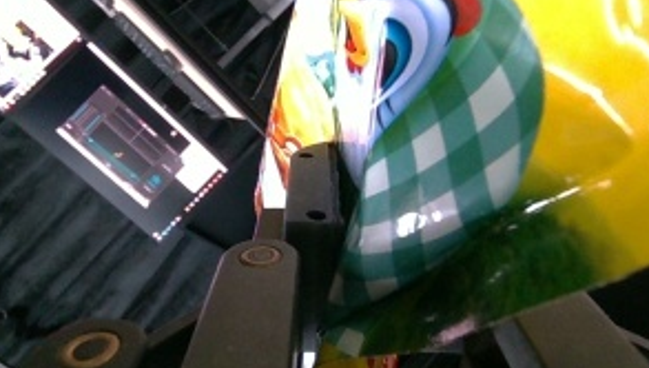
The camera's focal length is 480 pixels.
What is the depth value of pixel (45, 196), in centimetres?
That's 180.5 centimetres.
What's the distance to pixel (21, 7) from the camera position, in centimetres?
It's about 142.9 centimetres away.
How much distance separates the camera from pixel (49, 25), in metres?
About 1.455 metres from the camera.
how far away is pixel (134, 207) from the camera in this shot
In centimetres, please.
It's about 157.9 centimetres away.
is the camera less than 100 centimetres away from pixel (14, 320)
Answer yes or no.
no
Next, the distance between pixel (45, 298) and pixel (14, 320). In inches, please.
5.4 inches or so.
